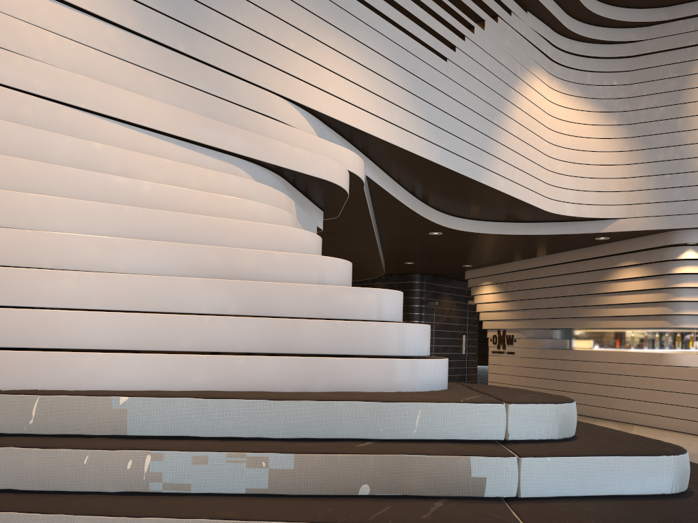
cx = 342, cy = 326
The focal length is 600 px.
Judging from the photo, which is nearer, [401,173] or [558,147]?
[401,173]

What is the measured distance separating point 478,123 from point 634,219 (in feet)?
9.73

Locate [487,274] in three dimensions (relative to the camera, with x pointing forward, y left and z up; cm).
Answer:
(1218, -294, 105)

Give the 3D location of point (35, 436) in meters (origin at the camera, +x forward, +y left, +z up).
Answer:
(2.44, 1.24, -0.45)

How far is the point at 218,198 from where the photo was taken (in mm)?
3456

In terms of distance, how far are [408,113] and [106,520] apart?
450 cm

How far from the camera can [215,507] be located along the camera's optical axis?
83.8 inches

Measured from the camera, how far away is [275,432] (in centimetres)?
248

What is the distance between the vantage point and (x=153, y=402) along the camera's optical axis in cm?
244

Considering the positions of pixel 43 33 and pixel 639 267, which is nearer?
pixel 43 33

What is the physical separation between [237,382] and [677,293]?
7.49 metres

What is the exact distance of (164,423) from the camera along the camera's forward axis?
2.43 meters

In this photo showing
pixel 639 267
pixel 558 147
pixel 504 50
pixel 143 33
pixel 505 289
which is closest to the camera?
pixel 143 33

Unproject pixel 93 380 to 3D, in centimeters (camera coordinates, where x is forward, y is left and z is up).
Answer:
(257, 106, -23)

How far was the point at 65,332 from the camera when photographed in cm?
265

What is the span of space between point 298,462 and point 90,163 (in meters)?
1.97

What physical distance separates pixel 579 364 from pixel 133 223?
873cm

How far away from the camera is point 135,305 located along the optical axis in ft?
9.12

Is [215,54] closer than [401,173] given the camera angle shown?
Yes

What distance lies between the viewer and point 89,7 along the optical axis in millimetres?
3227

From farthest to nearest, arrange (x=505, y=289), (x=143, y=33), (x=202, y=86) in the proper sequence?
(x=505, y=289) → (x=202, y=86) → (x=143, y=33)

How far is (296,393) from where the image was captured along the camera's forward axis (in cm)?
267

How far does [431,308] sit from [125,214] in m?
11.2
